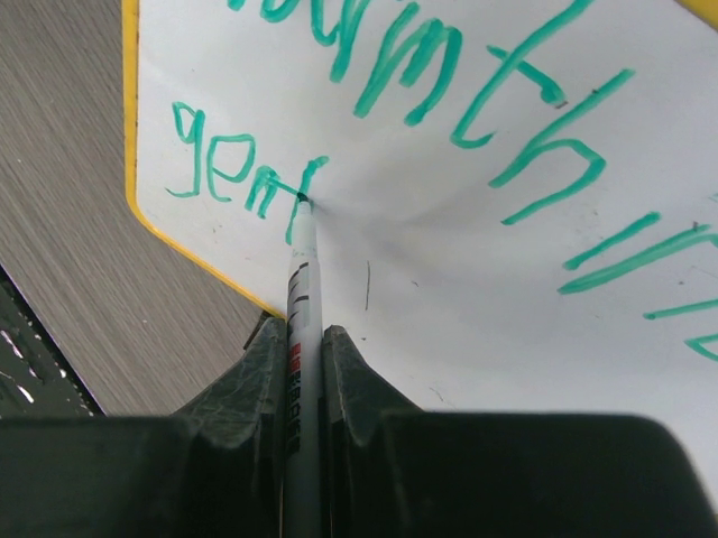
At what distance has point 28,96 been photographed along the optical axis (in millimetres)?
253

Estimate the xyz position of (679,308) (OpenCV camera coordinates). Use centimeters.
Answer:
(9.0, 1.1, 14.3)

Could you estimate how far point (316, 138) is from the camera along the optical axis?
153mm

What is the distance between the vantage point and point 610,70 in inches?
4.14

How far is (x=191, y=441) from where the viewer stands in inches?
1.56

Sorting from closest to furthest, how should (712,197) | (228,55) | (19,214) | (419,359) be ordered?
(712,197), (228,55), (419,359), (19,214)

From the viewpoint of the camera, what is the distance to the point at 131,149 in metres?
0.20

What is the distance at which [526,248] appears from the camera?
150 mm

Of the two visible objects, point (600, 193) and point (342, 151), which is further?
point (342, 151)

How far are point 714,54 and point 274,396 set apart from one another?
0.344 feet

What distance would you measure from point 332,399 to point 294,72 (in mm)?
94

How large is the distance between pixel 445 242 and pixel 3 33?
264 millimetres

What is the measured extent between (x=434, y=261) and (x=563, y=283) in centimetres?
4.1

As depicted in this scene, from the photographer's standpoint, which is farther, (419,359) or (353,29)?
(419,359)

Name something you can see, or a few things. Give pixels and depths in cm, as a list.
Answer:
- white marker (302, 294): 14.0 cm

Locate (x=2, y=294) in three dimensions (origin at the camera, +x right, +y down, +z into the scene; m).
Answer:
(-0.215, 0.015, 0.274)

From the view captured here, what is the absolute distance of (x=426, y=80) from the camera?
4.85 inches

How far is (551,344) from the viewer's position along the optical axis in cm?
17.8
